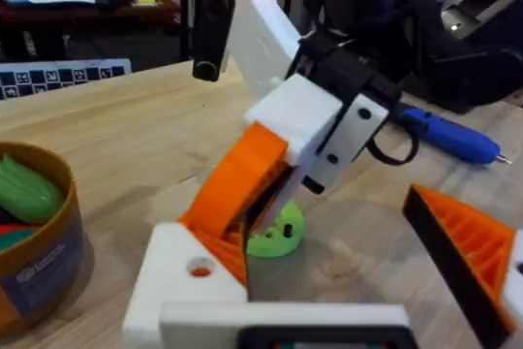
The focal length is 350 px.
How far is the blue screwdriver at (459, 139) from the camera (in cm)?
55.7
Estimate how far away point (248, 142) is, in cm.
15.8
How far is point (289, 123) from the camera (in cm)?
17.0
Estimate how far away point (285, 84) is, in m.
0.190
